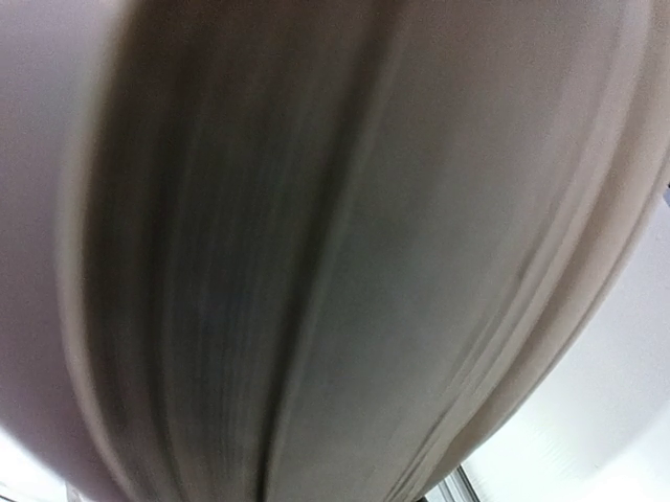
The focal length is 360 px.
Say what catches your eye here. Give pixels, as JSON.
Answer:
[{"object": "paperback", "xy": [335, 251]}]

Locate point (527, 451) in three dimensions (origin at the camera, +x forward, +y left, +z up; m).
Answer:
(0.251, -0.176, -0.176)

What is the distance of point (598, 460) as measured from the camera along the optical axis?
19.4 centimetres

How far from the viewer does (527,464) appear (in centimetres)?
24.5

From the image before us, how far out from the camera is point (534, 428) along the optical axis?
0.26m

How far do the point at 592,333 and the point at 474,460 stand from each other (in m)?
0.16

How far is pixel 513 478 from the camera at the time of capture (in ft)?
0.81

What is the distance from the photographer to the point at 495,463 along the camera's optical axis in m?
0.27

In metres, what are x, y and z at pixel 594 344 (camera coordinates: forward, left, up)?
(0.243, -0.228, -0.079)

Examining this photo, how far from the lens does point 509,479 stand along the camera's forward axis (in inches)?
9.87

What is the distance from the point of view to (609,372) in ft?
0.72

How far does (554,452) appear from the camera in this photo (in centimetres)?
23.0
